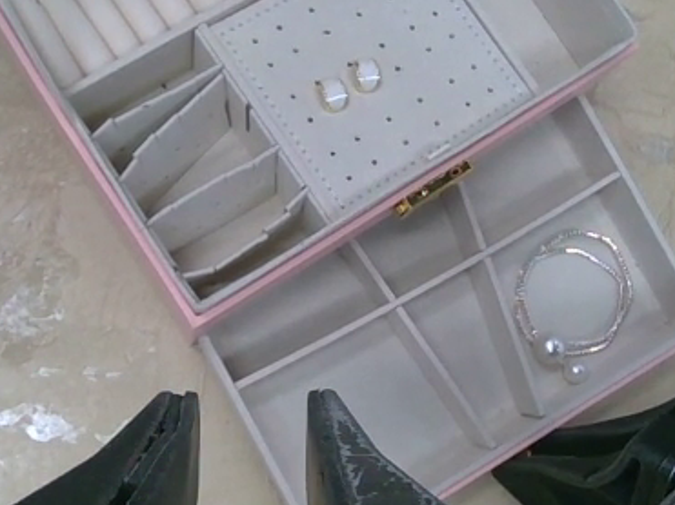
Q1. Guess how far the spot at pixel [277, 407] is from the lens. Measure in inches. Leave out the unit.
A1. 14

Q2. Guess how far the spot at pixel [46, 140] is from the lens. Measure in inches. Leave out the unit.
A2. 14

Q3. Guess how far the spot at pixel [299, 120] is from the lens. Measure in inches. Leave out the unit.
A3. 12

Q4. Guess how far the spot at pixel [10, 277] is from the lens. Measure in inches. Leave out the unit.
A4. 14

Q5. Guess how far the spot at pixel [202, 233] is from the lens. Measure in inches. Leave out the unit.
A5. 12

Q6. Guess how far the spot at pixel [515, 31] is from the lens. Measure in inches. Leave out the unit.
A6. 15

